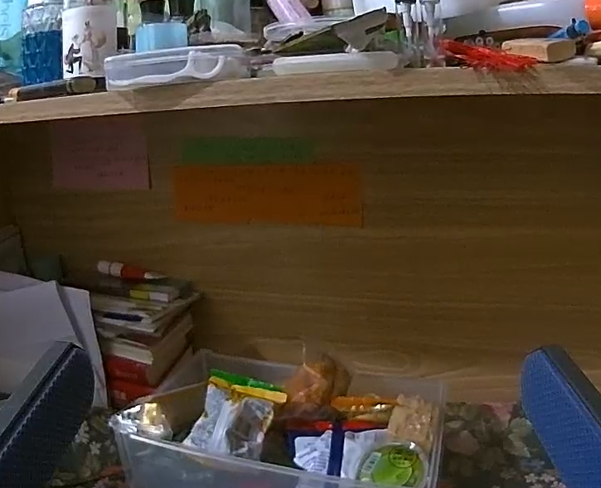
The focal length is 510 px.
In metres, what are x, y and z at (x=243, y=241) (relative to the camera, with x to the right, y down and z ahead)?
(-0.061, -0.002, 0.545)

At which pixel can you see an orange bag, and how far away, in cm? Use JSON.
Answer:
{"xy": [316, 381], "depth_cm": 41.9}

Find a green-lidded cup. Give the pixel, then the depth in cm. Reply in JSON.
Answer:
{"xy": [395, 464], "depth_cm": 35.7}

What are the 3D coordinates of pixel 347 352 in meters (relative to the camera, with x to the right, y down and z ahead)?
(0.051, 0.119, 0.552)

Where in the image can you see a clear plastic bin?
(187,476)

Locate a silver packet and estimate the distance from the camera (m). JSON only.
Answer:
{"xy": [233, 418], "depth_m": 0.379}

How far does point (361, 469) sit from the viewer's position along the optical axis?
1.191ft

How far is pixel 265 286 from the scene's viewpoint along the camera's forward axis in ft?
1.82

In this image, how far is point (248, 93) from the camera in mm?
277

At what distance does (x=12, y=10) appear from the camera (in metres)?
0.42

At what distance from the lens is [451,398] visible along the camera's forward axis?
0.53m

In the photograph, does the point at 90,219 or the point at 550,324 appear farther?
the point at 90,219

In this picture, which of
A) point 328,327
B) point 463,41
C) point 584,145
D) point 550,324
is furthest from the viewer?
point 328,327

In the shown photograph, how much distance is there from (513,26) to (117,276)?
489mm

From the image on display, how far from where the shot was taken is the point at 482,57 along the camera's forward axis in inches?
9.65

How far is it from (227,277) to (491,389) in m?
0.31

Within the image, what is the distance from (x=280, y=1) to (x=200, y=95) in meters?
0.14

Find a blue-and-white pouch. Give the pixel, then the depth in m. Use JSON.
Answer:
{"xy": [320, 451], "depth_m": 0.377}

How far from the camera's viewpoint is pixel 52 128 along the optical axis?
568 mm

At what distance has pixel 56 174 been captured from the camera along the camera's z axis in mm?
585

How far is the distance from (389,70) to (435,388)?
0.31m

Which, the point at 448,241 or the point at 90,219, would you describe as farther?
the point at 90,219
